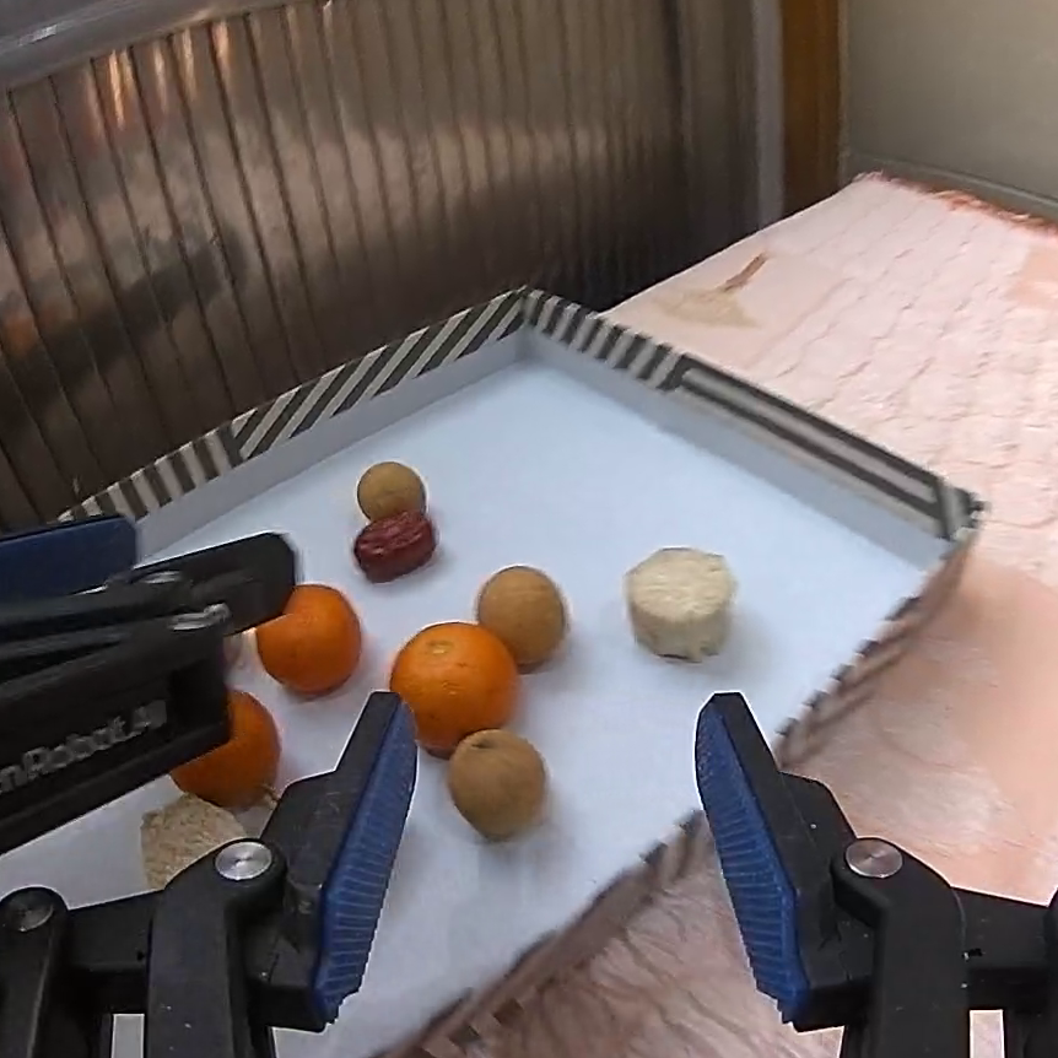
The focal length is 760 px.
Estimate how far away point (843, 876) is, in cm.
7.1
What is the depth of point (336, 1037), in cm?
13.6
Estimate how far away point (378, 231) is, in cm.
43.4
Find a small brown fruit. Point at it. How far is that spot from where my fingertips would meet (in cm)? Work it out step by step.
Where the fingertips would meet: pixel (547, 729), depth: about 12.9 cm
Small brown fruit: pixel (492, 767), depth: about 16.7 cm
Forward = object depth - fingertip depth = 16.7 - 12.9 = 3.8 cm
Right of the fingertips: about -1.2 cm
Down from the fingertips: about 2.0 cm
Distance = sqrt(forward^2 + right^2 + down^2) = sqrt(3.8^2 + (-1.2)^2 + 2.0^2) = 4.5 cm
